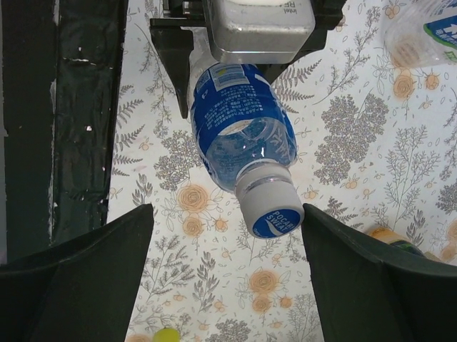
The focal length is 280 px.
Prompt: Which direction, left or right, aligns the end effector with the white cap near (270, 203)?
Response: Right

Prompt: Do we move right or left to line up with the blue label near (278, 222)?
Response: Right

